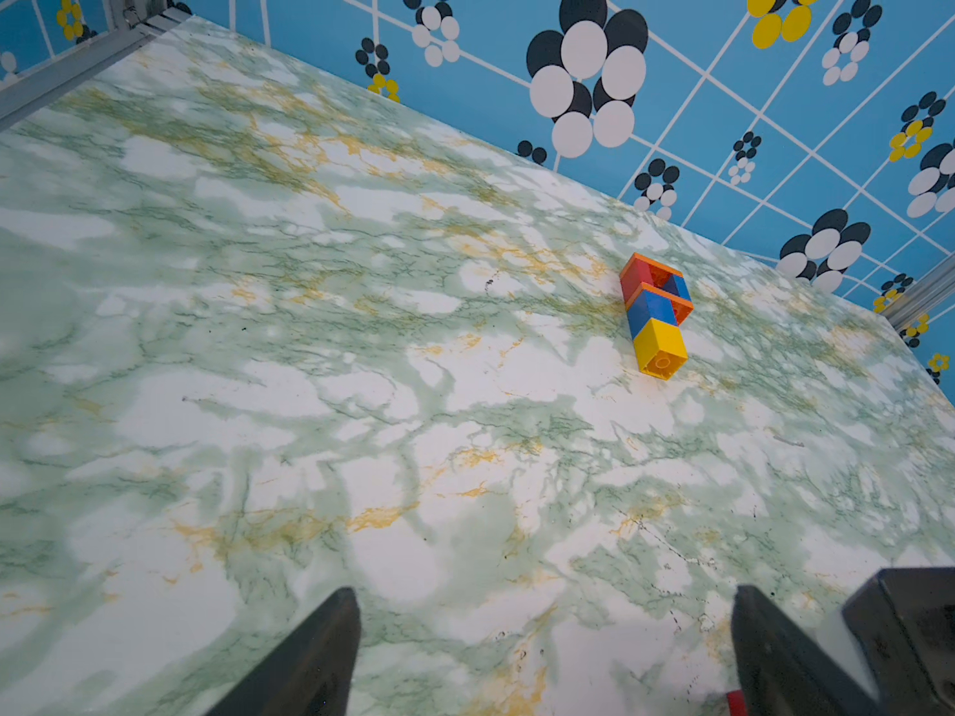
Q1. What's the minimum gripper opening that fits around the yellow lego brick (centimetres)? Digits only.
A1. 5.2

